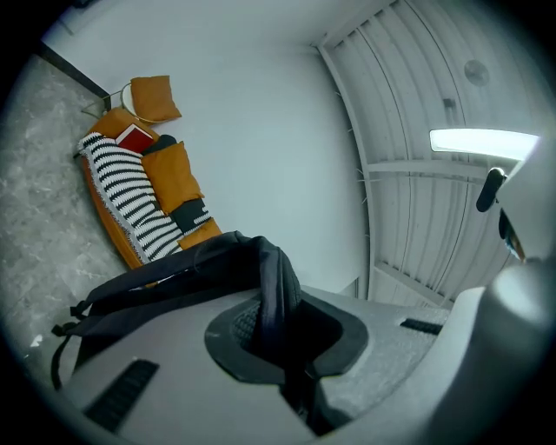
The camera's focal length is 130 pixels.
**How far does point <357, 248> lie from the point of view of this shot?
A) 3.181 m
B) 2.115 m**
B) 2.115 m

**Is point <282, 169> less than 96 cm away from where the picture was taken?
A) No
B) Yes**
A) No

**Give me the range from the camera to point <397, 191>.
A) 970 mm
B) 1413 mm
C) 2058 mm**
B) 1413 mm

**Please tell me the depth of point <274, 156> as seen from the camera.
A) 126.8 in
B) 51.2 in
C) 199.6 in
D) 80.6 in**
B) 51.2 in

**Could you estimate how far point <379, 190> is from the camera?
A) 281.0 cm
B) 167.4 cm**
B) 167.4 cm

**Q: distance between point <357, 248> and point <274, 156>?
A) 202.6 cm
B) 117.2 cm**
A) 202.6 cm

